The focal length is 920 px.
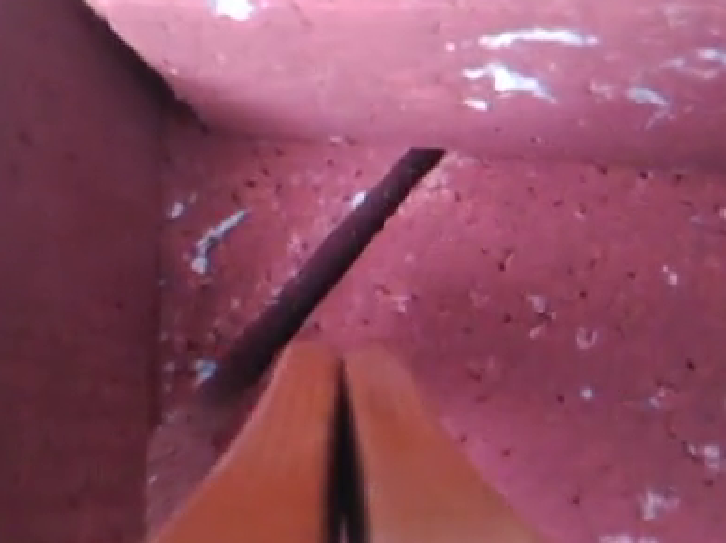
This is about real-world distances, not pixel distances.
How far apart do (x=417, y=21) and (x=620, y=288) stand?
5.9cm

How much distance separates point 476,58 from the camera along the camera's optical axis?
0.364 feet

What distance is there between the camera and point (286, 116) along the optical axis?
0.142m

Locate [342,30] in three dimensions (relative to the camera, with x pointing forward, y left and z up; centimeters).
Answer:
(10.8, 0.2, 2.9)

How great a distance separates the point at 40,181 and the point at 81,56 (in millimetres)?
22

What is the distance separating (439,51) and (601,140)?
35 millimetres

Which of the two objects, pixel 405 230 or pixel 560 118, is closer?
pixel 560 118

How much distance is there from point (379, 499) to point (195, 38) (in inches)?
2.52

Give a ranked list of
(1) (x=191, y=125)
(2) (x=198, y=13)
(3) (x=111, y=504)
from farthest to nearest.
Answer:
(1) (x=191, y=125) > (3) (x=111, y=504) > (2) (x=198, y=13)

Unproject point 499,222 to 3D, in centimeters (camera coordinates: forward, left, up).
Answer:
(14.7, -2.2, 0.8)

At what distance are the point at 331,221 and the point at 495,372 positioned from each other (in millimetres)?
35

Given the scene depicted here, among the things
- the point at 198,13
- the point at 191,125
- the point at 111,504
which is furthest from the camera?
the point at 191,125

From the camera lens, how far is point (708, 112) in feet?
0.389

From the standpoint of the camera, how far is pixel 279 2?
10.5 centimetres

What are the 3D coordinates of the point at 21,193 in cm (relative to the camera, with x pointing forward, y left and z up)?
(11.3, 4.3, 1.0)

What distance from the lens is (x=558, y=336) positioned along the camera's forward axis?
0.142m

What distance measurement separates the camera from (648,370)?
139mm

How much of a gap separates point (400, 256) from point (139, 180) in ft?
0.143

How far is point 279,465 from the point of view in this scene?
88 millimetres

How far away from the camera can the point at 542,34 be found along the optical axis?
0.102 meters

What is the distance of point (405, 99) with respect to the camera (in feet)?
0.420

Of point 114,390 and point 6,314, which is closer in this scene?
point 6,314

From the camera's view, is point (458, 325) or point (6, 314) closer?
point (6, 314)
